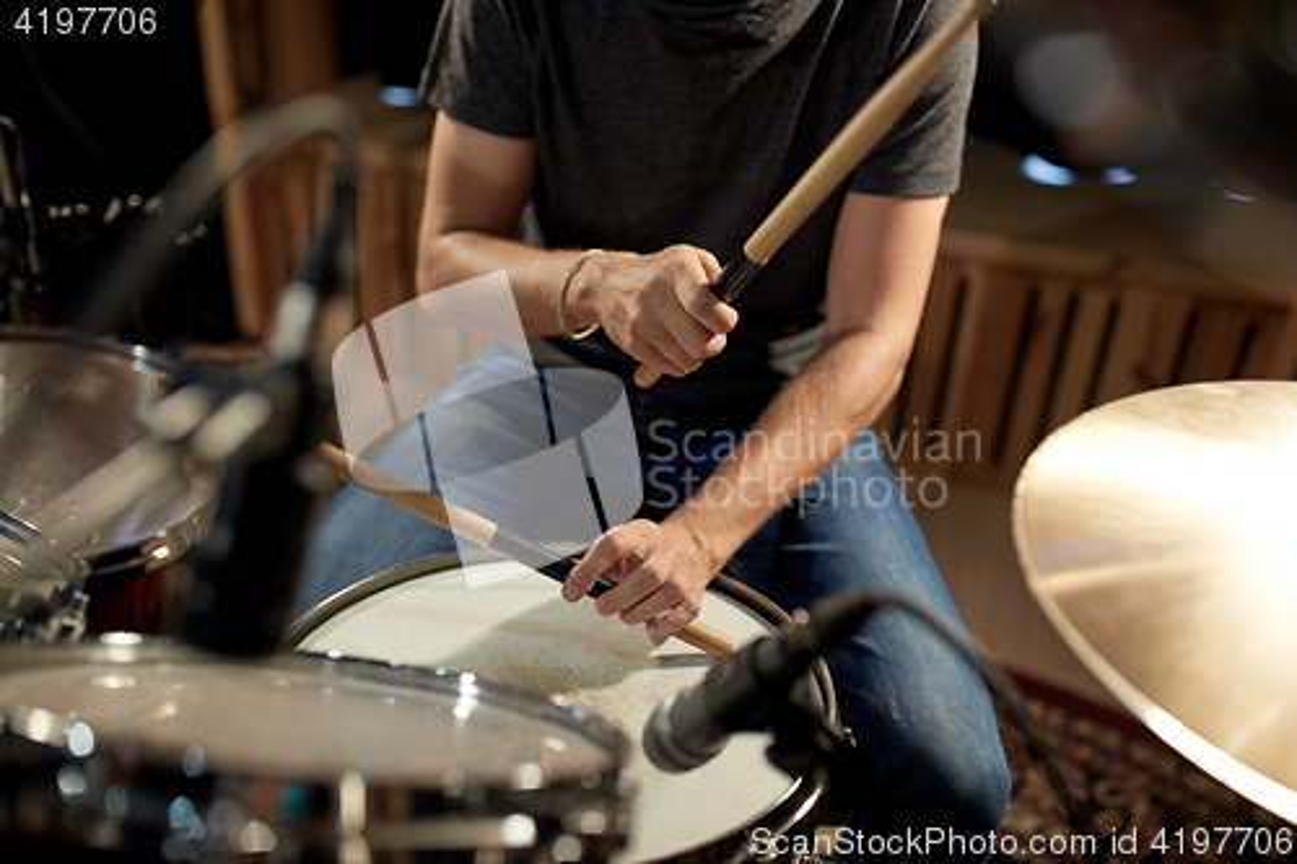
* **measured depth of the snare drum at x=587, y=678:** 808 mm
* **straight-line distance the microphone at x=271, y=476 to the snare drum at x=587, y=678:** 341 mm
* **nearer the camera, the blue jeans at x=779, y=564 or the drumstick at x=486, y=533:** The drumstick
* **camera proximity pixel x=447, y=250 vs the microphone at x=271, y=476:** The microphone at x=271, y=476
* **3D distance between the drumstick at x=486, y=533 and the blue jeans at x=779, y=564:** 285 mm
* **pixel x=504, y=598 ↔ pixel x=522, y=515 distance:** 168 mm
* **distance camera to pixel x=522, y=515:** 1026 mm
